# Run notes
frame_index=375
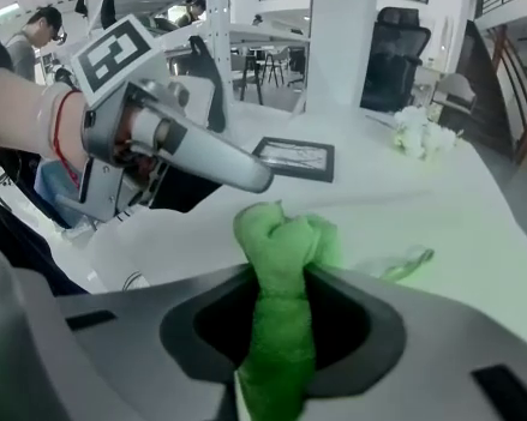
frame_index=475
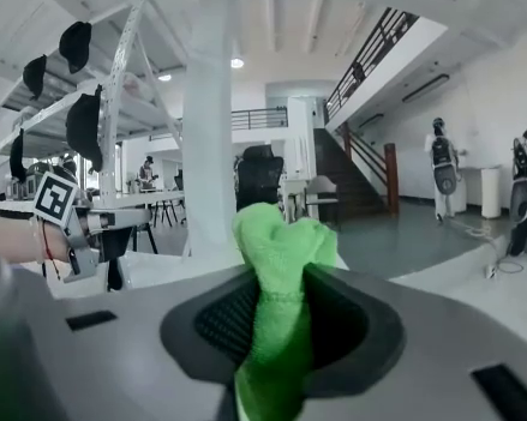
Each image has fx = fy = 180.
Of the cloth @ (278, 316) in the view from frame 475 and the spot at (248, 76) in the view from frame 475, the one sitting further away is the spot at (248, 76) in the view from frame 475.
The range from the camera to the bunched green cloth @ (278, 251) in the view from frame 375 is ninety-eight millimetres.
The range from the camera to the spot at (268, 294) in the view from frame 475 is ninety-two millimetres.
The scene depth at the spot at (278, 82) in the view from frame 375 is three thousand eighty-three millimetres.
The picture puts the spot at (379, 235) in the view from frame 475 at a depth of one thousand nine hundred eighty-three millimetres.
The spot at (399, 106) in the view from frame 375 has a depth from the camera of eight hundred sixty-one millimetres.
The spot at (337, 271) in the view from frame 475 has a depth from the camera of eighty-nine millimetres.
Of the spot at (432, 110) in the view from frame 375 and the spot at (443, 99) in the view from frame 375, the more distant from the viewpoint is the spot at (443, 99) in the view from frame 375.
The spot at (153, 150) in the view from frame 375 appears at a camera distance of one hundred fourteen millimetres.
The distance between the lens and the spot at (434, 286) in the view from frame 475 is one thousand seventy-two millimetres.
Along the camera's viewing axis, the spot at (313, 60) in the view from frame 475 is four thousand eight hundred sixty-two millimetres out.
